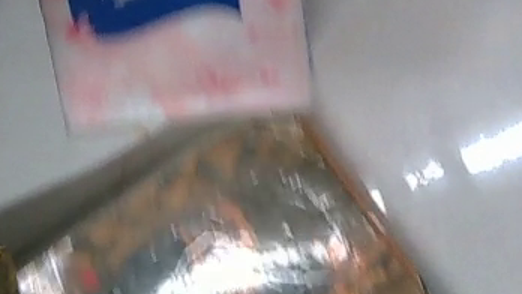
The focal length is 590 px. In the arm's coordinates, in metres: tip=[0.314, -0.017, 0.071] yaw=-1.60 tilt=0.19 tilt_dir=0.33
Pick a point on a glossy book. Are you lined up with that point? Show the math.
Glossy book: at (197, 284)
Spot straight below the gripper: (288, 149)
Gap right in the picture ≈ -0.024 m
Gap up in the picture ≈ -0.038 m
Picture right, in the arm's axes = (cos(yaw), sin(yaw)) = (cos(-1.60), sin(-1.60)) = (-0.029, -1.000)
Picture up, in the arm's axes = (-sin(yaw), cos(yaw)) = (1.000, -0.029)
Move = gap right * picture right + gap up * picture up = -0.024 * (-0.029, -1.000) + (-0.038) * (1.000, -0.029) = (-0.037, 0.025) m
New position = tip + move = (0.314, -0.017) + (-0.037, 0.025) = (0.277, 0.008) m
Distance to move = sqrt((-0.037)^2 + 0.025^2) = 0.045 m
Lined up (within 0.02 m)? 0.045 >= 0.02, so no
